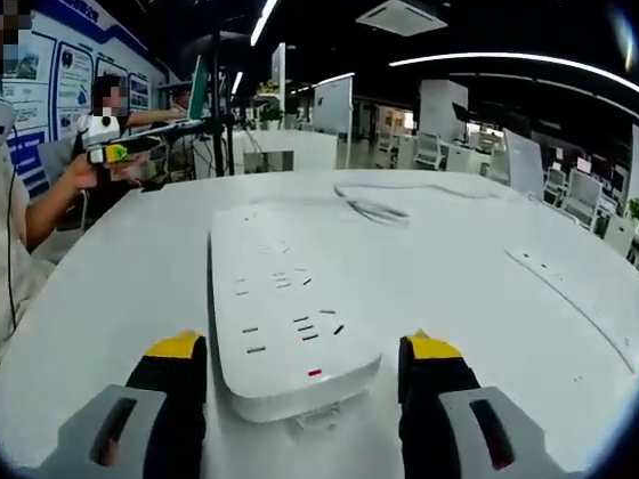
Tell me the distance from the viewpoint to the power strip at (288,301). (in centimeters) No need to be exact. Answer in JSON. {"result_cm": 12}
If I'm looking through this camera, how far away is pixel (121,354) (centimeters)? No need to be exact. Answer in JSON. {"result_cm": 10}
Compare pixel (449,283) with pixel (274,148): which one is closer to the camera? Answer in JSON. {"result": "pixel (449,283)"}
